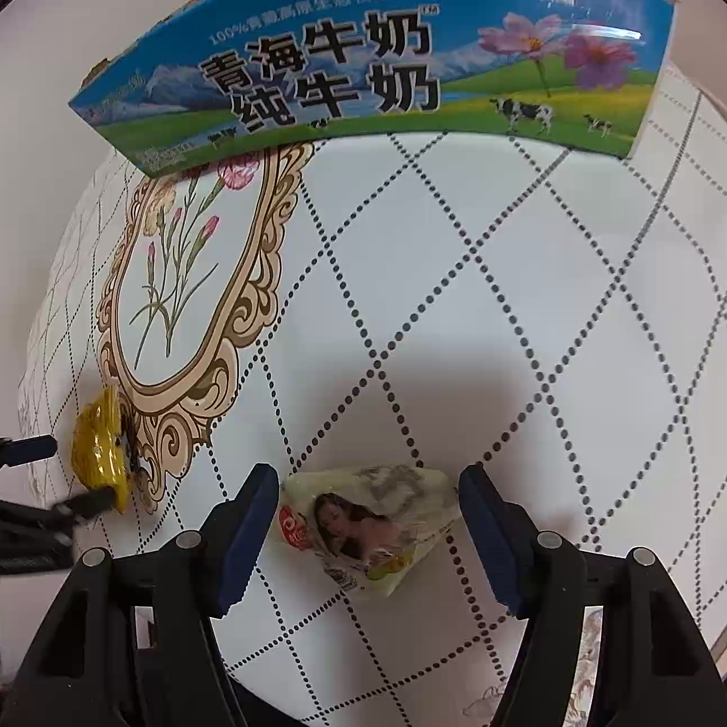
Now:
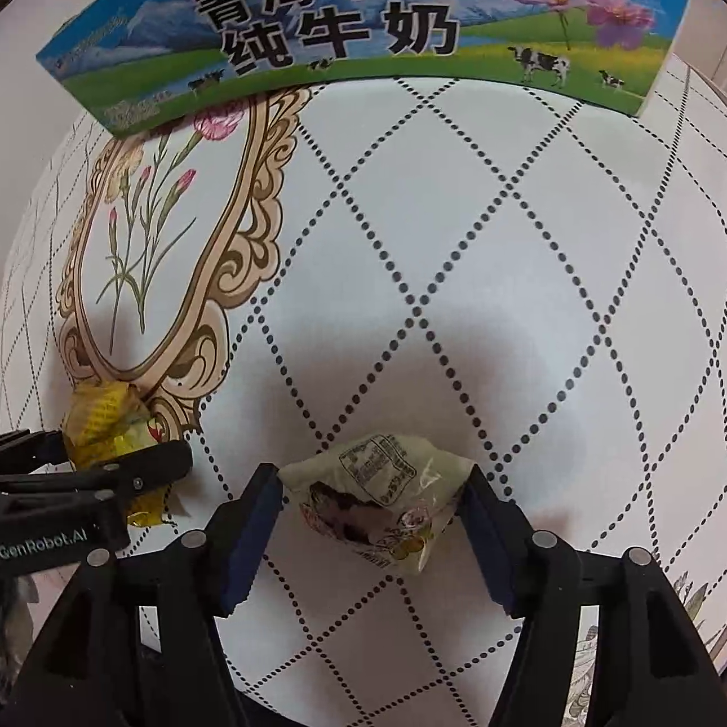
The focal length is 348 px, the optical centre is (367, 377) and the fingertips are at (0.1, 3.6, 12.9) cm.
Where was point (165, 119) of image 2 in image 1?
[193, 164]
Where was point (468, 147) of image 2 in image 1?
[441, 211]
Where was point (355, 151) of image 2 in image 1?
[342, 213]
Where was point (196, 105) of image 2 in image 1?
[218, 155]
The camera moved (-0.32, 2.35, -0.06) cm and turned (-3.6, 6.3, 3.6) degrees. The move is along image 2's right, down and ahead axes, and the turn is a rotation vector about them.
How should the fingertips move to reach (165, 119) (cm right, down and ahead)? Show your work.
Match in image 1: (193, 164)
Lens distortion: too large to triangulate
Estimated depth ≈ 15.0 cm
Right of the camera ≈ -13.2 cm
Down from the camera ≈ -16.9 cm
Offset = (right, down, depth) - fingertips = (-13.2, -16.9, 15.0) - (0.1, 3.6, 12.9) = (-13.3, -20.5, 2.1) cm
Is that point where the fingertips would close? no
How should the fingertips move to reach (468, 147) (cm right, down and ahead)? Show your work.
Match in image 1: (441, 211)
Lens distortion: too large to triangulate
Estimated depth ≈ 11.6 cm
Right of the camera ≈ 4.2 cm
Down from the camera ≈ -9.5 cm
Offset = (right, down, depth) - fingertips = (4.2, -9.5, 11.6) - (0.1, 3.6, 12.9) = (4.1, -13.1, -1.3) cm
Is that point where the fingertips would close? no
